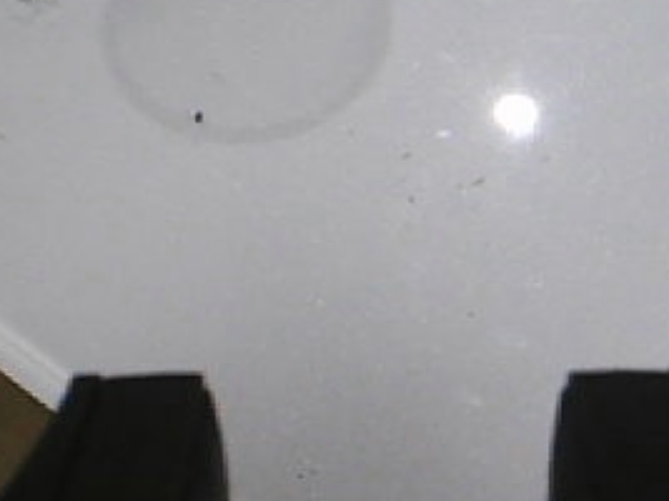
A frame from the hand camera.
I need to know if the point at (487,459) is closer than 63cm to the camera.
yes

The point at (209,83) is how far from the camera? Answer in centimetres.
~38.5cm

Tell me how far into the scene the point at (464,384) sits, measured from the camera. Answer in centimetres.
~33.9cm

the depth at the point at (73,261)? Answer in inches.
~14.1in

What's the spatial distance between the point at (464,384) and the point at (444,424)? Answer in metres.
~0.013m

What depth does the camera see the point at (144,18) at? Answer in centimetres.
~39.7cm

